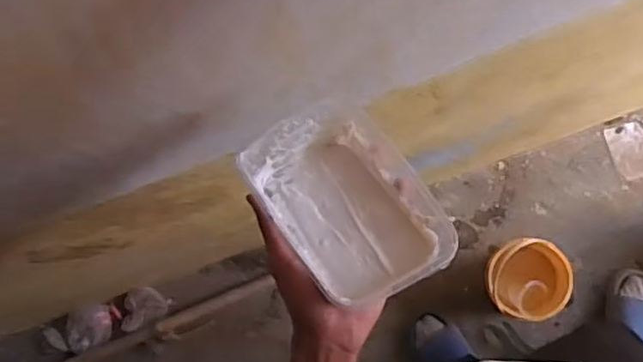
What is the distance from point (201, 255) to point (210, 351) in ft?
0.76

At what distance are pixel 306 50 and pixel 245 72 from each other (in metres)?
0.06

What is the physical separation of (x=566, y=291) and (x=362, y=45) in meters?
0.90

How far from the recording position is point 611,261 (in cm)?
144.5

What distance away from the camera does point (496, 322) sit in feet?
4.75

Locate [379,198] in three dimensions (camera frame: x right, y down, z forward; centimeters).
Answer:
(5.0, 1.5, 57.1)

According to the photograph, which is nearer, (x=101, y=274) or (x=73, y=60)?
(x=73, y=60)

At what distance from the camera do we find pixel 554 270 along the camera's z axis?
51.95 inches

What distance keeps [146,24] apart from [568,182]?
3.994 feet

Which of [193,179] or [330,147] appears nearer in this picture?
[330,147]

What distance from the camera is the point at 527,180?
1.48m

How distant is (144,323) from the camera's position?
1557 millimetres

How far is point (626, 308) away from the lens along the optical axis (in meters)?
1.38

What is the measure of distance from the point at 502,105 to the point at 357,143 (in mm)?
515

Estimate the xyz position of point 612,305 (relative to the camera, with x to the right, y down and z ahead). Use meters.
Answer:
(0.606, 0.261, 1.394)

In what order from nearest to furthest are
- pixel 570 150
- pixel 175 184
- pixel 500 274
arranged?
pixel 175 184 → pixel 500 274 → pixel 570 150

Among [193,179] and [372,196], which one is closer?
[372,196]

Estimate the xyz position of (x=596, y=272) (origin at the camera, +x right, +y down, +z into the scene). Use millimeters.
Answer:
(598, 199, 1456)

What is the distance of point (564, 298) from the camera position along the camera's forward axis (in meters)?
1.31

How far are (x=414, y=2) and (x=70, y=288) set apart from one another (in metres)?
1.14

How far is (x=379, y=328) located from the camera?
58.54 inches

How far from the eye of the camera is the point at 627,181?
57.01 inches

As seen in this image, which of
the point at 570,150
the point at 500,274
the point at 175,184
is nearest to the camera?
the point at 175,184
